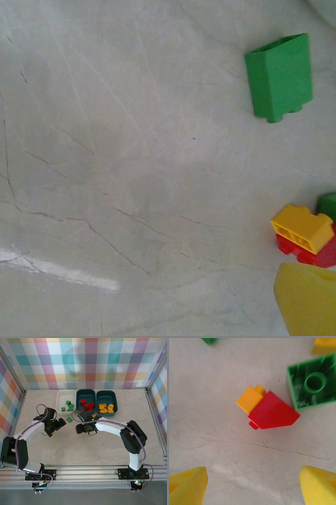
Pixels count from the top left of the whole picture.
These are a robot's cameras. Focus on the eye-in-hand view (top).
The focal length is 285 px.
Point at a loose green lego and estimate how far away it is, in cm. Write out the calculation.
Position in the image: (278, 77)
Edge pixels: (248, 84), (311, 74)
Size in pixels = sqrt((311 - 248)^2 + (84 - 74)^2) = 64 px
Real size: about 3.5 cm
Distance from the camera = focal length * real size / size in pixels = 285 * 3.5 / 64 = 15.6 cm
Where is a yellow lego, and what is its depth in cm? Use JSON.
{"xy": [301, 227], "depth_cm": 19.0}
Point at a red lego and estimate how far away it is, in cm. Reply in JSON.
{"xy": [329, 254], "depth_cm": 19.2}
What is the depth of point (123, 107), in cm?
14.2
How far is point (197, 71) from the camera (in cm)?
15.1
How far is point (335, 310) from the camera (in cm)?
6.7
